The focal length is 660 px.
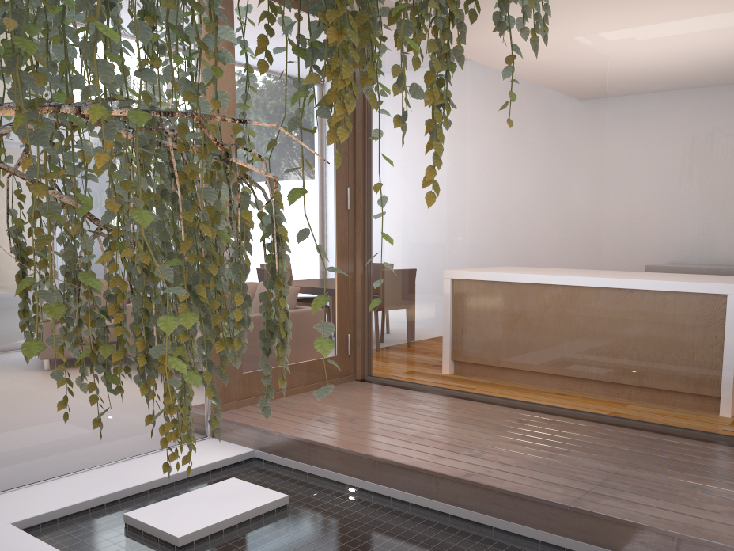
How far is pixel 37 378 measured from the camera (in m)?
3.49

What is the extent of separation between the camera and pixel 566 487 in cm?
258

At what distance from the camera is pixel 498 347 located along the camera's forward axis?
3.99 metres

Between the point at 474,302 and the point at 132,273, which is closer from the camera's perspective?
the point at 132,273

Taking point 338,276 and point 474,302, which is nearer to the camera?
point 474,302

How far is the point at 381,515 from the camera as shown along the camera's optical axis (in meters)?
2.91

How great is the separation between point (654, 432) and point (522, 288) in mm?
1141

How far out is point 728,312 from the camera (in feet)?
9.75

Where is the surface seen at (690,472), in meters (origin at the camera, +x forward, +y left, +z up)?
(2.62, -1.39, -0.86)

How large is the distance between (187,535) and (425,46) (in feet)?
10.0

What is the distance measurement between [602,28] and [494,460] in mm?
2300

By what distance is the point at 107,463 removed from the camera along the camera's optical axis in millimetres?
3708

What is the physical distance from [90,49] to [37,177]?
0.95 ft

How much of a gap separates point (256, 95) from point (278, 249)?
10.2 feet

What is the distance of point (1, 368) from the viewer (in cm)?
339

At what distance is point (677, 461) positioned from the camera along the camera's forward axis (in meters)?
2.76

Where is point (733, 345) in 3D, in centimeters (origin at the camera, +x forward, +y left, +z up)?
(295, -178, -34)

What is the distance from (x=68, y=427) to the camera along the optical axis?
358cm

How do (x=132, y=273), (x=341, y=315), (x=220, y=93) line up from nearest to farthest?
(x=220, y=93), (x=132, y=273), (x=341, y=315)

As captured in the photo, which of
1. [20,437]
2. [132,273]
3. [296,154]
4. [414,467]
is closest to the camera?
[132,273]

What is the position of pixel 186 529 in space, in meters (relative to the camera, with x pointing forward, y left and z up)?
(2.83, 0.68, -1.01)

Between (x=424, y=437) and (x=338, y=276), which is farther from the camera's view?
(x=338, y=276)

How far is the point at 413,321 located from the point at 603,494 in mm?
2186
